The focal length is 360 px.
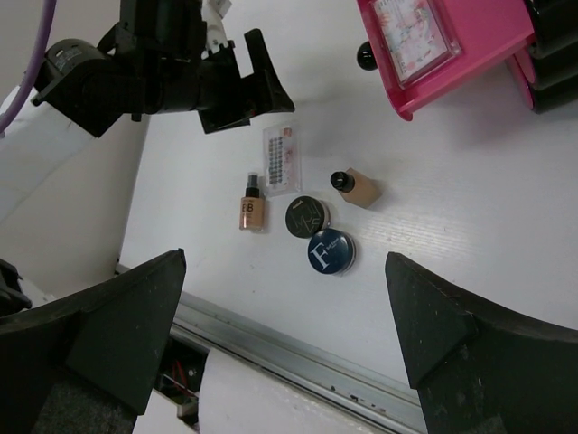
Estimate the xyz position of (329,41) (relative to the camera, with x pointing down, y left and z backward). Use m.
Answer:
(-0.278, -0.052, -0.567)

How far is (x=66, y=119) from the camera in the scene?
308 mm

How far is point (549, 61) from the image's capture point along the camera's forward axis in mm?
297

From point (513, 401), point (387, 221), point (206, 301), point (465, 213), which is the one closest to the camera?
point (513, 401)

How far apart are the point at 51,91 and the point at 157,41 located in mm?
102

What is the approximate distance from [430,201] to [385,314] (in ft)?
0.508

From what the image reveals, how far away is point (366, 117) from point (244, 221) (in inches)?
9.65

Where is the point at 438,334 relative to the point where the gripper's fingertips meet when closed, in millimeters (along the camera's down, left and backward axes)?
(13, -43, 56)

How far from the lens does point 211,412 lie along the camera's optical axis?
58.3 centimetres

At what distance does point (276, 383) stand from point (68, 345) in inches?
19.55

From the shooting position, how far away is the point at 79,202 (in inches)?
30.17

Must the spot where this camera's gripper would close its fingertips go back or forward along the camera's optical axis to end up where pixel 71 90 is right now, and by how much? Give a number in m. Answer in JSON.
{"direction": "forward", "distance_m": 0.145}

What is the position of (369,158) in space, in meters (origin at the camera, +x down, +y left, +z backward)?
(-0.078, -0.102, -0.498)

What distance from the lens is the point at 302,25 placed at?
603mm

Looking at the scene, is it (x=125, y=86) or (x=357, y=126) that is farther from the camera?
(x=357, y=126)

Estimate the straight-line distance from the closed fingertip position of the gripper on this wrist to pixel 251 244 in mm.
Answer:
452

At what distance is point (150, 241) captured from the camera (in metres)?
0.754

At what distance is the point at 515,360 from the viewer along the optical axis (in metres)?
0.060

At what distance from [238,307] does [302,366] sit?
0.147 m

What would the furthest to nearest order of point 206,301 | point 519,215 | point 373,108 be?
point 206,301 → point 373,108 → point 519,215

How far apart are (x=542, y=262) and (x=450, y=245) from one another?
0.093 metres

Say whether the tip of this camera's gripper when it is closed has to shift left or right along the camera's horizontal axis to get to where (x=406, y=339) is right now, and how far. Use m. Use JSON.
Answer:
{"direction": "right", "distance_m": 0.043}

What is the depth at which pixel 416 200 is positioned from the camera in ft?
1.487

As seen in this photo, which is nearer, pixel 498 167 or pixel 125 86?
pixel 125 86

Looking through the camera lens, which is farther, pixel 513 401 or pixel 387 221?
pixel 387 221

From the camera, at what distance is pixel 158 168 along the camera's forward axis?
774mm

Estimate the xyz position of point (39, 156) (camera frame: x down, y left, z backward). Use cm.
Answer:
(-5.2, 23.1, -31.4)
